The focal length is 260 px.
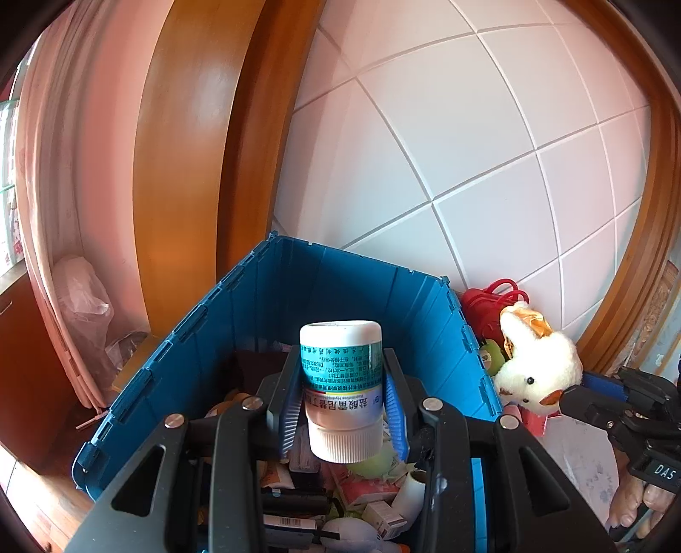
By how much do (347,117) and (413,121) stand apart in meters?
0.18

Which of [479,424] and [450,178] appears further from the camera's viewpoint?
[450,178]

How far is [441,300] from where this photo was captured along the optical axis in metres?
0.52

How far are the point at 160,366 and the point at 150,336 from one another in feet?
2.60

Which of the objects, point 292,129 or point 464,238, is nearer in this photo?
point 292,129

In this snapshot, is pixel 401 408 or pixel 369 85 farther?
pixel 369 85

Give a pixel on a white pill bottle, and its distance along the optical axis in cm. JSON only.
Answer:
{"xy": [341, 383], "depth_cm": 9.3}

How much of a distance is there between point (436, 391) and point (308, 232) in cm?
55.2

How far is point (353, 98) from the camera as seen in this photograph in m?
0.56

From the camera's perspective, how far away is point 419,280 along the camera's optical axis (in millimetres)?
576

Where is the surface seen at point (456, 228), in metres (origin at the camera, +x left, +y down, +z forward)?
(-0.355, -0.182, 0.727)

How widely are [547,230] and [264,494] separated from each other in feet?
3.47

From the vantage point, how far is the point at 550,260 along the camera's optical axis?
2.464 feet

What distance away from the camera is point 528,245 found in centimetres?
73.2

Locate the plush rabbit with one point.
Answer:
[539, 366]

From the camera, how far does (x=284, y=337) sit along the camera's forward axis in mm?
663

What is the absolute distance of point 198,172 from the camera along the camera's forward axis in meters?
0.52

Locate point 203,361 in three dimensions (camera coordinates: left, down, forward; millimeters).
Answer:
(174, 94, 292)

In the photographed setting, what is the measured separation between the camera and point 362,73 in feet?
1.70

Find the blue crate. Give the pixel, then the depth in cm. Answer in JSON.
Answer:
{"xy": [273, 294], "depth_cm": 56.9}
